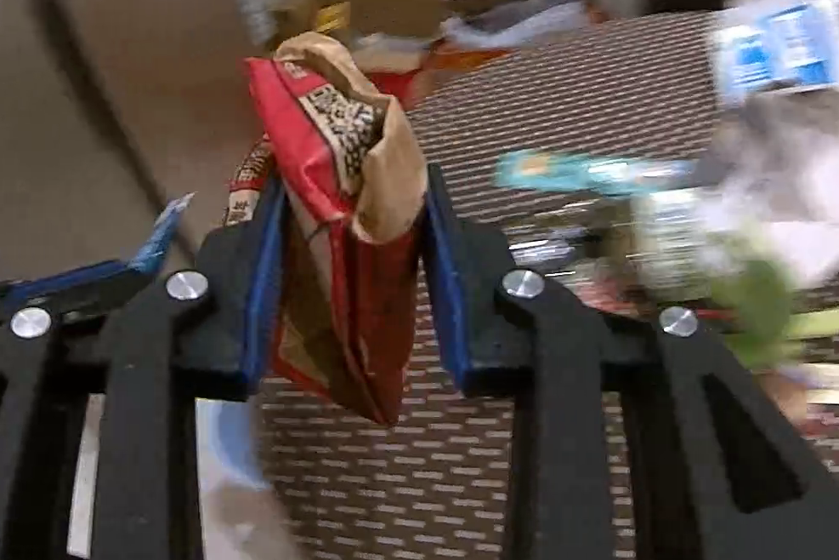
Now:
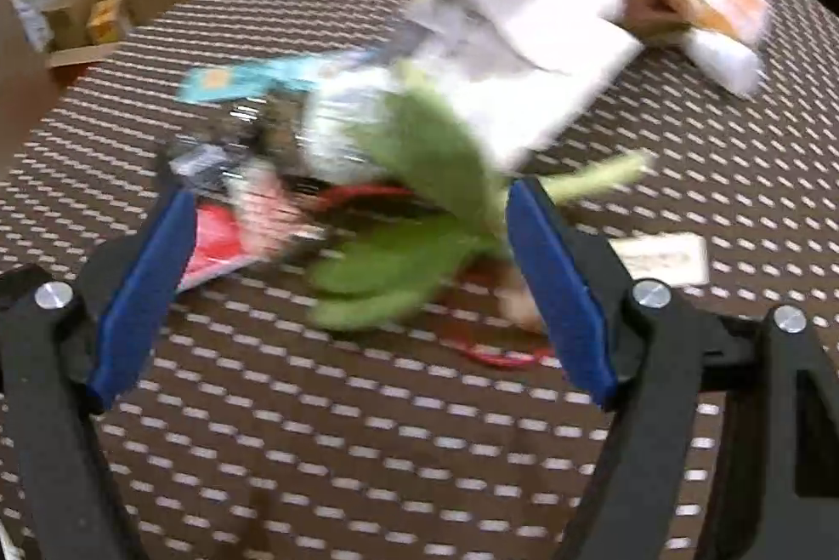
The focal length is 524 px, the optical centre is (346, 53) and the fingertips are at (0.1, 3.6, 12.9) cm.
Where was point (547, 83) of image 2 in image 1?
[831, 232]
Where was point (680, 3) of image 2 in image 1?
out of view
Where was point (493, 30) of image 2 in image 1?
[792, 176]
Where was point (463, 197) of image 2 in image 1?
[770, 330]
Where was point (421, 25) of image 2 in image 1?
[729, 157]
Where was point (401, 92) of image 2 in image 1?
[755, 258]
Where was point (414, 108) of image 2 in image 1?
[765, 269]
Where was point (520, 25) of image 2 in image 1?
[816, 177]
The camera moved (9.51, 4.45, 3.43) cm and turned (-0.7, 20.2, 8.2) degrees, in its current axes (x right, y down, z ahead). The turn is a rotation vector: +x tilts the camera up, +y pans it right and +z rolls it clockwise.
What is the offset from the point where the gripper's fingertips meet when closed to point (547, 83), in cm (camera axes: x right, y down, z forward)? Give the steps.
Match in image 1: (831, 232)
Lens distortion: too large to triangulate
Depth by eye ≈ 20.6 cm
Right of the camera ≈ 8.4 cm
Down from the camera ≈ 1.3 cm
Offset = (right, down, depth) - fingertips = (8.4, 1.3, 20.6) - (0.1, 3.6, 12.9) = (8.3, -2.3, 7.7) cm
Between the fingers? no
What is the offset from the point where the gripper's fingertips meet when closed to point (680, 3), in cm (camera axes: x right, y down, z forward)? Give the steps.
Match in image 1: out of view, so can't triangulate
Depth by eye ≈ 25.9 cm
Right of the camera ≈ 19.5 cm
Down from the camera ≈ -2.9 cm
Offset = (right, down, depth) - fingertips = (19.5, -2.9, 25.9) - (0.1, 3.6, 12.9) = (19.4, -6.5, 13.0) cm
Between the fingers? no
